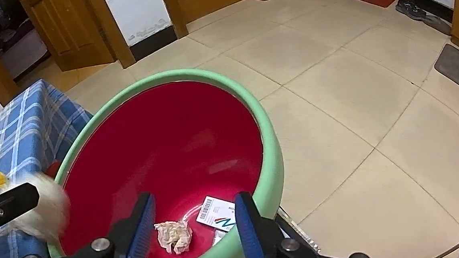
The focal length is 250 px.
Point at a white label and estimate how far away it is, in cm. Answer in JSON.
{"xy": [218, 212], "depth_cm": 40.2}
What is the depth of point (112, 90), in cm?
151.2
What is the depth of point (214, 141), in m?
0.339
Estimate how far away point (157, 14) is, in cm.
155.9
